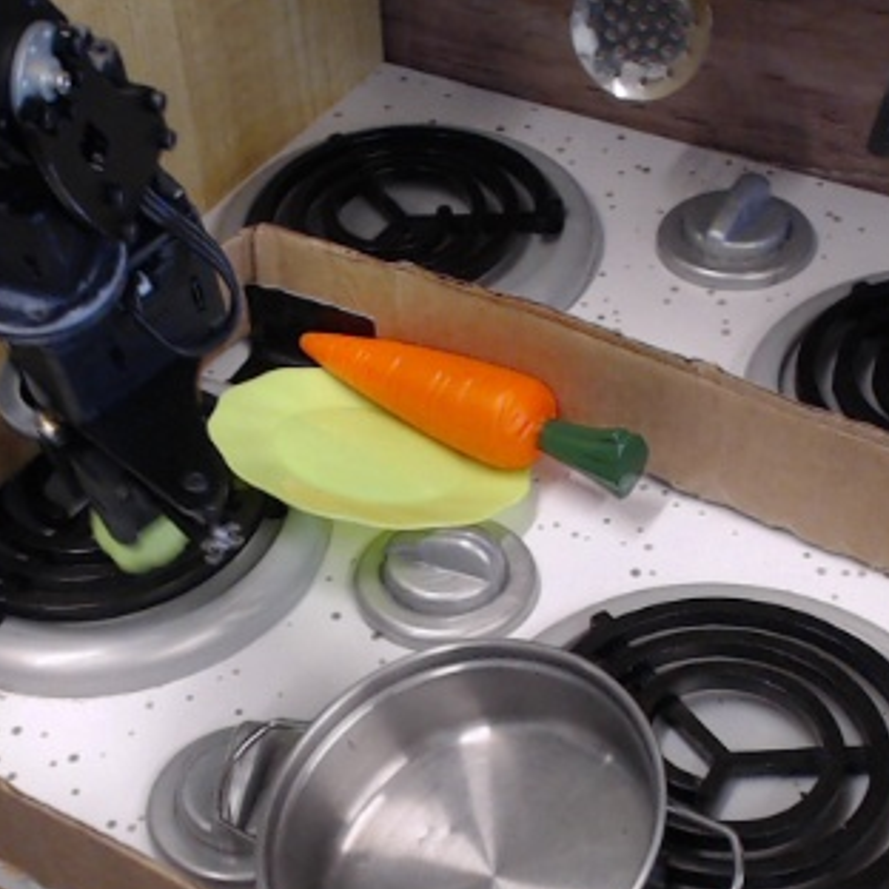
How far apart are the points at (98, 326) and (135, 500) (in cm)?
5.8
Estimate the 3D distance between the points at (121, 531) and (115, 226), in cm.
9.4
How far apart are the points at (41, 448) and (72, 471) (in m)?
0.02
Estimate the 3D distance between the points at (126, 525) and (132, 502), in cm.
0.8
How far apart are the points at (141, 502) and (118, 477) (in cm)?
0.8
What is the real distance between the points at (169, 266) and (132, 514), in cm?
6.6
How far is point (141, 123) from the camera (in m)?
0.35
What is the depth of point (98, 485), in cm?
42.0
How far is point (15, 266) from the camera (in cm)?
35.8
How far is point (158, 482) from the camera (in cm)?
40.2
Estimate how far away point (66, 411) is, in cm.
39.9
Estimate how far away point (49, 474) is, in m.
0.46
